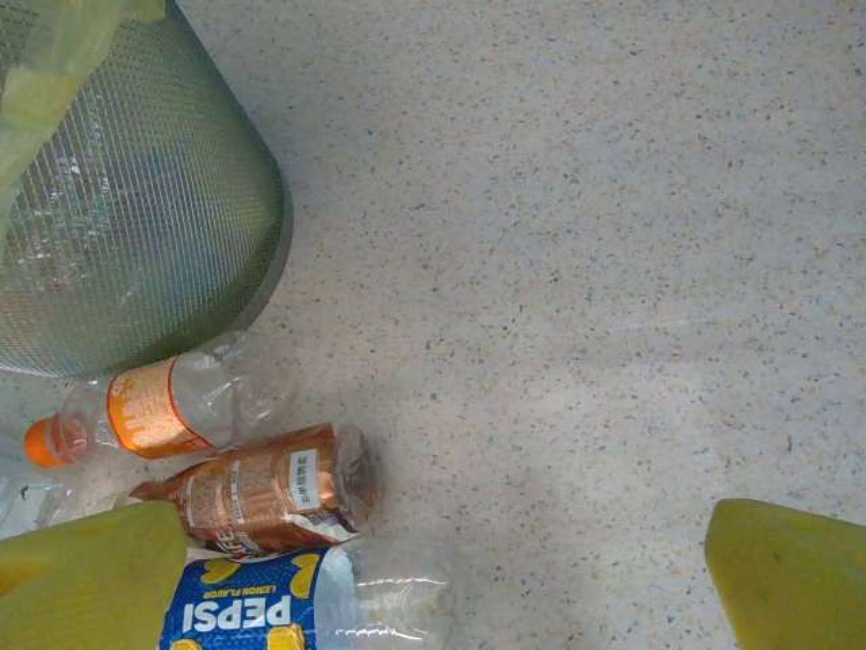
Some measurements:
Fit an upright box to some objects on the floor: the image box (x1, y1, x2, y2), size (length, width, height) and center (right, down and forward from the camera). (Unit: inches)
clear plastic bottle: [24, 332, 290, 467], [5.9, 2.3, 2.4], [-6.3, 2.3, 12.1] in

